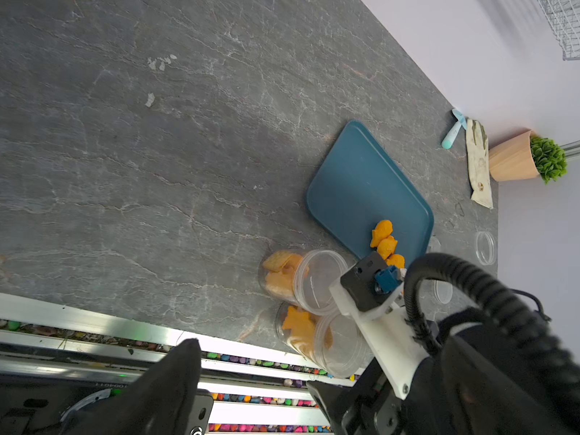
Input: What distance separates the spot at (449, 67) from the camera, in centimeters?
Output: The camera is 59.6 cm from the spot at (449, 67).
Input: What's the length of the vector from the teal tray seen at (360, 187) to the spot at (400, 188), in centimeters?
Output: They're about 12.1 cm apart.
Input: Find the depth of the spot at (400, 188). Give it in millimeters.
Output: Roughly 508 mm from the viewpoint.
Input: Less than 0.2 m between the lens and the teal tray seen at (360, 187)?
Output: No.
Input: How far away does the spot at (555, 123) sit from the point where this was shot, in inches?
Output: Depth: 24.3 in.
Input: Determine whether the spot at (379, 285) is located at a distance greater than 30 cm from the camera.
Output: No.
